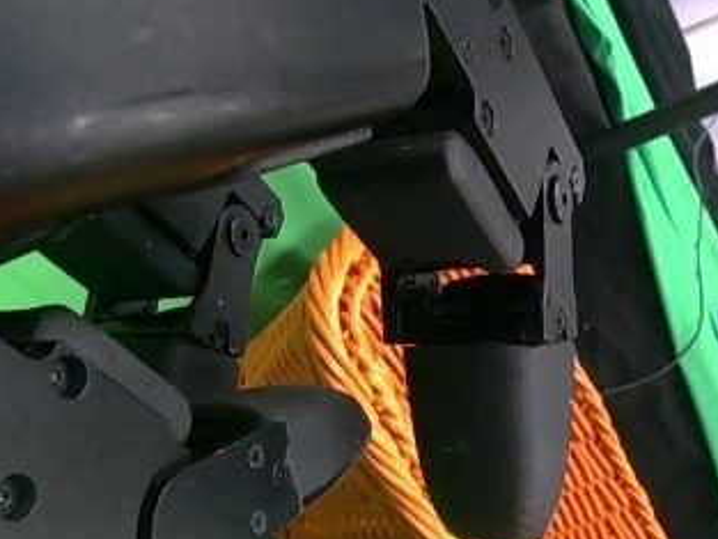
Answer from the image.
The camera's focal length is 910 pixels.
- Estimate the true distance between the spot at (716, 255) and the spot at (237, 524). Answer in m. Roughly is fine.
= 1.00
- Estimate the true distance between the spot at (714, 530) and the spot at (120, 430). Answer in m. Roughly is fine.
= 0.93
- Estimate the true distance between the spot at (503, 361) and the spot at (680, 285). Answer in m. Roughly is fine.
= 0.78
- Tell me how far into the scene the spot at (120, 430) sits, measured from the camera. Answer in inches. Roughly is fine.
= 4
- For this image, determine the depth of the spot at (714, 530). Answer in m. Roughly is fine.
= 0.89
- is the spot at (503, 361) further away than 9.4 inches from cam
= no
